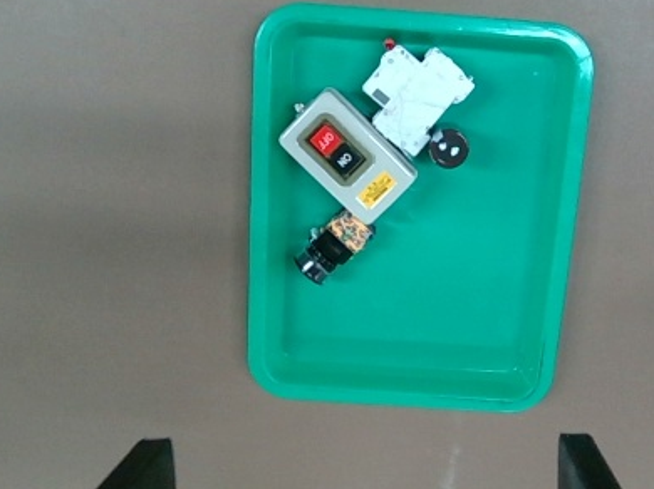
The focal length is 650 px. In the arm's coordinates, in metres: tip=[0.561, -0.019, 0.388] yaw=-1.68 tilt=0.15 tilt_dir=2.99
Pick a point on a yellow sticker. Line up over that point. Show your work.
Yellow sticker: pixel (378, 188)
Spot straight below the gripper: (399, 177)
Gap right in the image ~ -0.016 m
Gap up in the image ~ -0.008 m
Image right, in the arm's axes = (cos(yaw), sin(yaw)) = (cos(-1.68), sin(-1.68)) = (-0.109, -0.994)
Image up, in the arm's axes = (-sin(yaw), cos(yaw)) = (0.994, -0.109)
Move = gap right * image right + gap up * image up = -0.016 * (-0.109, -0.994) + (-0.008) * (0.994, -0.109) = (-0.006, 0.017) m
Target = tip + move = (0.561, -0.019) + (-0.006, 0.017) = (0.555, -0.002) m
Length of the move = sqrt((-0.006)**2 + 0.017**2) = 0.018 m
Lined up before the move (within 0.02 m)? 0.018 < 0.02, so yes
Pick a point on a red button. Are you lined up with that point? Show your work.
Red button: pixel (326, 138)
Spot straight below the gripper: (399, 177)
Gap right in the image ~ -0.054 m
Gap up in the image ~ 0.032 m
Image right, in the arm's axes = (cos(yaw), sin(yaw)) = (cos(-1.68), sin(-1.68)) = (-0.109, -0.994)
Image up, in the arm's axes = (-sin(yaw), cos(yaw)) = (0.994, -0.109)
Move = gap right * image right + gap up * image up = -0.054 * (-0.109, -0.994) + 0.032 * (0.994, -0.109) = (0.038, 0.050) m
Target = tip + move = (0.561, -0.019) + (0.038, 0.050) = (0.599, 0.031) m
Length of the move = sqrt(0.038**2 + 0.050**2) = 0.063 m
Lined up (within 0.02 m)? 0.063 >= 0.02, so no
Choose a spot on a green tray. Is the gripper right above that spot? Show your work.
Green tray: pixel (441, 317)
Spot straight below the gripper: (399, 177)
Gap right in the image ~ 0.033 m
Gap up in the image ~ -0.137 m
Image right, in the arm's axes = (cos(yaw), sin(yaw)) = (cos(-1.68), sin(-1.68)) = (-0.109, -0.994)
Image up, in the arm's axes = (-sin(yaw), cos(yaw)) = (0.994, -0.109)
Move = gap right * image right + gap up * image up = 0.033 * (-0.109, -0.994) + (-0.137) * (0.994, -0.109) = (-0.140, -0.018) m
Target = tip + move = (0.561, -0.019) + (-0.140, -0.018) = (0.421, -0.037) m
Length of the move = sqrt((-0.140)**2 + (-0.018)**2) = 0.141 m
Lined up (within 0.02 m)? 0.141 >= 0.02, so no
